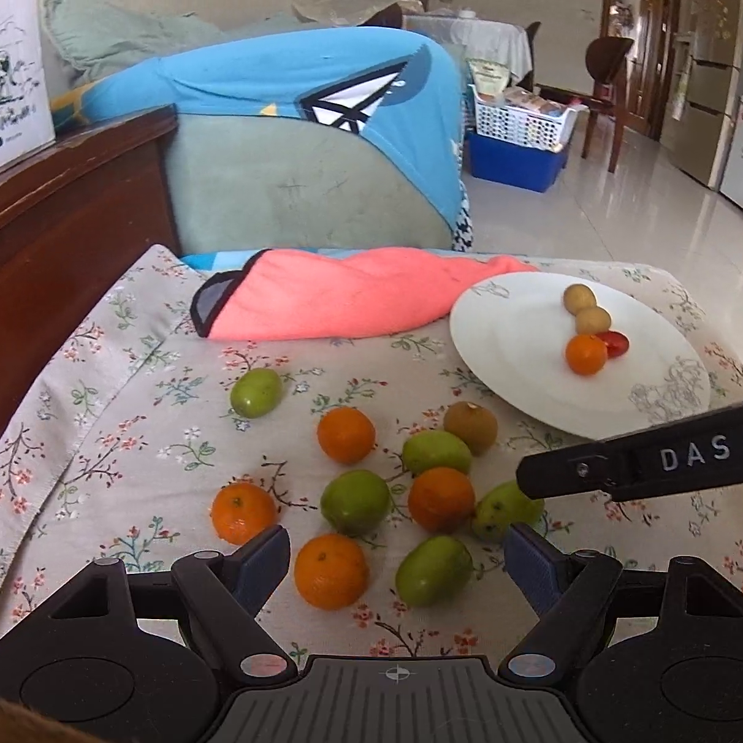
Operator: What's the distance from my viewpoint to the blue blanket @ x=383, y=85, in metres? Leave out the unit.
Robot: 0.351
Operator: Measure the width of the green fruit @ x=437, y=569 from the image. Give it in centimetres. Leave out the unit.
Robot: 3.6
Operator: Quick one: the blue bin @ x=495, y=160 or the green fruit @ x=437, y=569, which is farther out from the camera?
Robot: blue bin
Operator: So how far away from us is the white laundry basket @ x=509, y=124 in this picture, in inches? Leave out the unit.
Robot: 58.2
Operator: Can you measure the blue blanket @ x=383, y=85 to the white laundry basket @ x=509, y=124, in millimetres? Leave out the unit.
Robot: 1477
